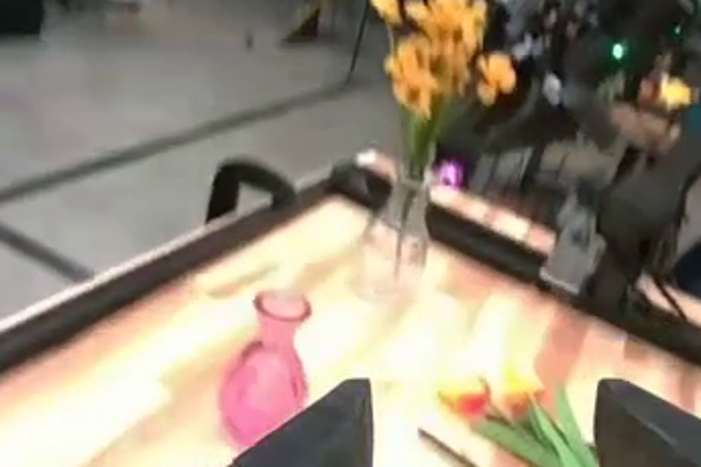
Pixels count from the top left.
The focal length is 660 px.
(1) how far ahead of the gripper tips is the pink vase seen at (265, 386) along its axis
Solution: 29.3 centimeters
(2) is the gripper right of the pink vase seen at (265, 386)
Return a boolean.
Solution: true
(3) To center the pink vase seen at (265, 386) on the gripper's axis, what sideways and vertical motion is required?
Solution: left 11.6 centimeters / down 14.9 centimeters
